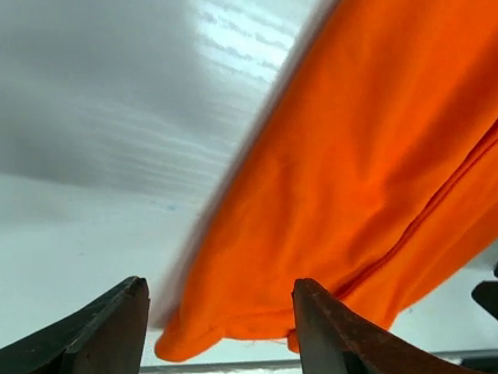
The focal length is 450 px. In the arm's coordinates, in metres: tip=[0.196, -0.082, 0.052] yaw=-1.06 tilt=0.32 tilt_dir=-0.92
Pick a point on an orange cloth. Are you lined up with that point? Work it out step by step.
Orange cloth: pixel (441, 102)
Where the gripper would land: (186, 192)
Offset right in the picture ≈ 0.104 m
Offset up in the picture ≈ 0.024 m
Picture right, in the arm's axes = (cos(yaw), sin(yaw)) = (cos(-1.06), sin(-1.06)) = (0.489, -0.872)
Picture up, in the arm's axes = (-sin(yaw), cos(yaw)) = (0.872, 0.489)
Move = offset right * picture right + offset up * picture up = 0.104 * (0.489, -0.872) + 0.024 * (0.872, 0.489) = (0.072, -0.079) m
Target = tip + move = (0.196, -0.082) + (0.072, -0.079) = (0.268, -0.161) m
Length of the move = sqrt(0.072^2 + (-0.079)^2) = 0.107 m
Lined up (within 0.02 m)? 0.107 >= 0.02, so no
